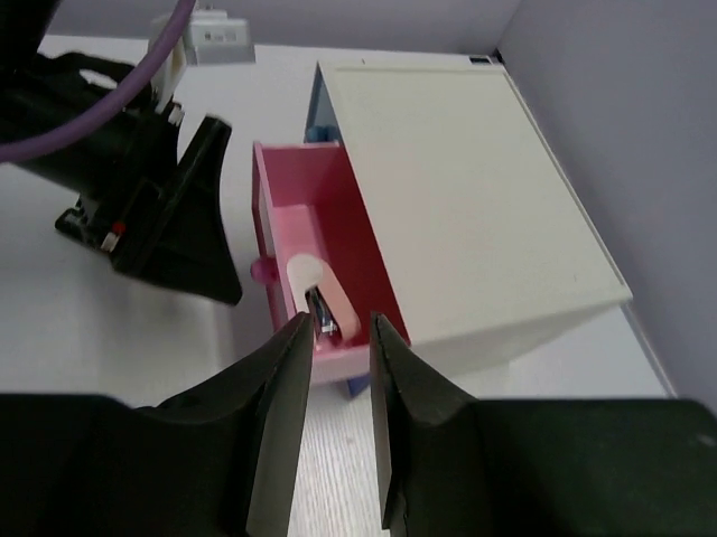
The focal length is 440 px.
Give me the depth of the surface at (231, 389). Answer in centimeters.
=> The camera is 8.4 cm from the surface at (231, 389).
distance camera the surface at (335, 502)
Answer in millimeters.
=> Maybe 341 mm.
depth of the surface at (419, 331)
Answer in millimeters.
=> 246 mm, roughly.
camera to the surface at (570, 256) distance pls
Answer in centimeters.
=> It's roughly 29.8 cm from the lens.
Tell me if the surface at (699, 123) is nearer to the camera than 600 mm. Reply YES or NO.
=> YES
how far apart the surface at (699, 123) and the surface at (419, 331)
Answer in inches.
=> That's roughly 15.8 in.
